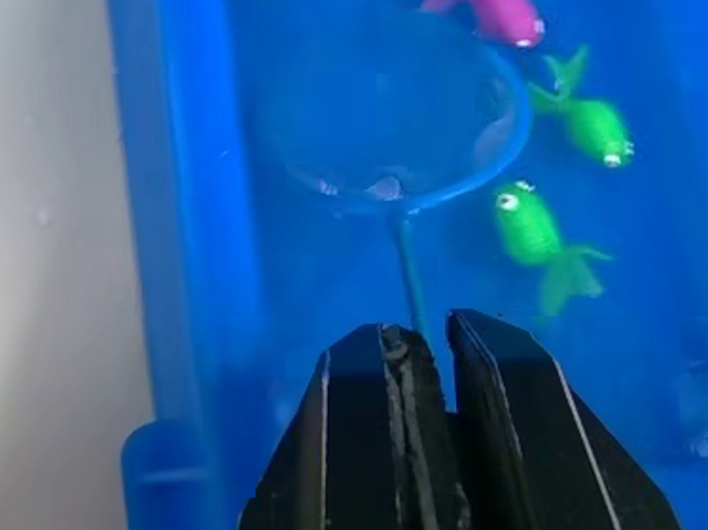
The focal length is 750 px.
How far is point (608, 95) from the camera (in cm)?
22.7
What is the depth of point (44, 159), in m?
0.168
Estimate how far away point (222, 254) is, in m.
0.105
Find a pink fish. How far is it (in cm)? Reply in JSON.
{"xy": [504, 12], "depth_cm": 20.5}
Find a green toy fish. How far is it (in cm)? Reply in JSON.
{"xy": [525, 224], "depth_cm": 19.9}
